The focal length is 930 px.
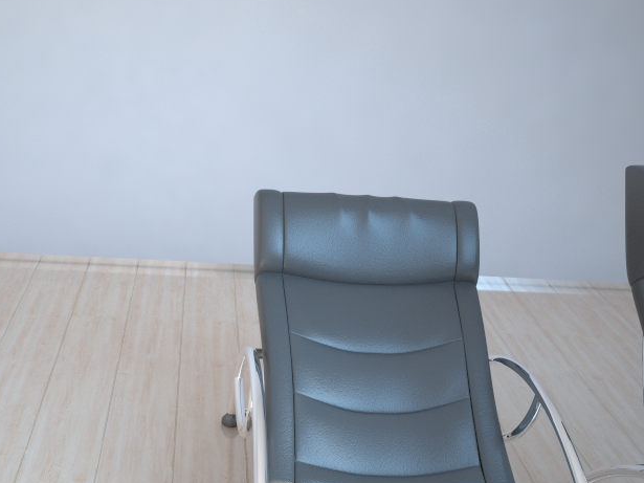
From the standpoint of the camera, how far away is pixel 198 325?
13.9 ft

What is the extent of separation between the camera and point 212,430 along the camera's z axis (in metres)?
3.41

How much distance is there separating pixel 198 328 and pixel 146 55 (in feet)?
4.47

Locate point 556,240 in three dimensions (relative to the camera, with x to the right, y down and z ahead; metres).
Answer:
(1.27, -0.01, 5.07)

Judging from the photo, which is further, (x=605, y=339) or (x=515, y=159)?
(x=515, y=159)

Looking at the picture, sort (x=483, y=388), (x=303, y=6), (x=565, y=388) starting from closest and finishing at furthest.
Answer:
(x=483, y=388), (x=565, y=388), (x=303, y=6)

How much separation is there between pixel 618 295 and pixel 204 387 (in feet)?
8.32

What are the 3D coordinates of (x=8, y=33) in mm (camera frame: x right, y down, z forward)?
(-1493, -993, 4369)

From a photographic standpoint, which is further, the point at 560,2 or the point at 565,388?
the point at 560,2

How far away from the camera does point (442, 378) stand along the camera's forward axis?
109 inches

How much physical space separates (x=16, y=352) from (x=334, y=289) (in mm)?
1591

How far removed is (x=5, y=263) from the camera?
4.70 meters

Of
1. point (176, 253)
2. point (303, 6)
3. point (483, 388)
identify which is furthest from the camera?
point (176, 253)

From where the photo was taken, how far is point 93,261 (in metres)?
4.80

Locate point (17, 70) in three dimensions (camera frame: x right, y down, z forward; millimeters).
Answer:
(-1473, -825, 4436)

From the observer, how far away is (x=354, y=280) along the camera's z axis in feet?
9.78

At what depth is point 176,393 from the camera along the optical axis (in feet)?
11.9

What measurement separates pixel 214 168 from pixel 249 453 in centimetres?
183

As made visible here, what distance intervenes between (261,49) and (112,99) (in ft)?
2.53

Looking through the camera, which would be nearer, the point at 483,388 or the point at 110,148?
the point at 483,388

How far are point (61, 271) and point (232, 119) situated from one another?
3.79 ft

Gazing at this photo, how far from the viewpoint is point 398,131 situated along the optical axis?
4.76 metres

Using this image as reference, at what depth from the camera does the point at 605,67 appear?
4771 millimetres
